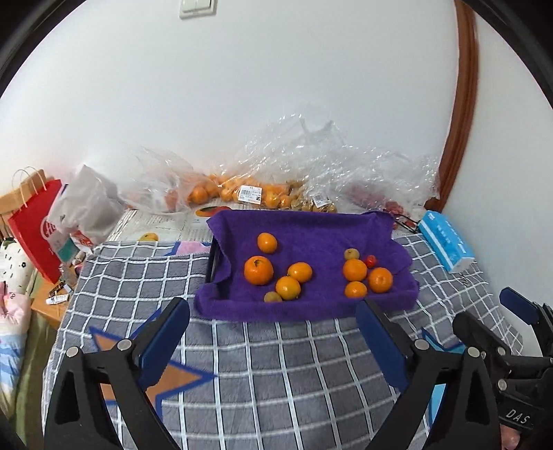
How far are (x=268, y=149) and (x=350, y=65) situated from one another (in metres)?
0.313

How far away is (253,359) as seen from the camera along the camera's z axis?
0.742 feet

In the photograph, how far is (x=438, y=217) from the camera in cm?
39.7

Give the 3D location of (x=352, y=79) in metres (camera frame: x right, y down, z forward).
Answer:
(0.198, -0.402, 0.389)

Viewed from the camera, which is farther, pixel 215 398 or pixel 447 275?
pixel 447 275

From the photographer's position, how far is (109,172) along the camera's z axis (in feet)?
1.564

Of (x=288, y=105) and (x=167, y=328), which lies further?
(x=288, y=105)

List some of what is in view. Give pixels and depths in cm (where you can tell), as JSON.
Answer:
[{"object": "red paper bag", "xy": [34, 221]}, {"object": "purple towel", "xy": [310, 232], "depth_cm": 41.7}, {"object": "blue tissue pack", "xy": [445, 239], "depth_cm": 35.9}]

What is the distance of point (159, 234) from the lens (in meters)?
0.383

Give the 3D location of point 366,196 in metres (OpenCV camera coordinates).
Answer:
(0.214, -0.101, 0.450)

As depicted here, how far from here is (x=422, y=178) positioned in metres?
0.472

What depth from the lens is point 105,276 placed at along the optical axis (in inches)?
11.03

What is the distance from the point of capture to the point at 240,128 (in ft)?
1.519

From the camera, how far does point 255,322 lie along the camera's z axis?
26.7 cm

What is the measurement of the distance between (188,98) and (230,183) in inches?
9.62

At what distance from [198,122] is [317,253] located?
0.412 m

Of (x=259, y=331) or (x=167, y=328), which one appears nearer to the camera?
(x=167, y=328)

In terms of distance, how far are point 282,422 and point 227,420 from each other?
0.194ft
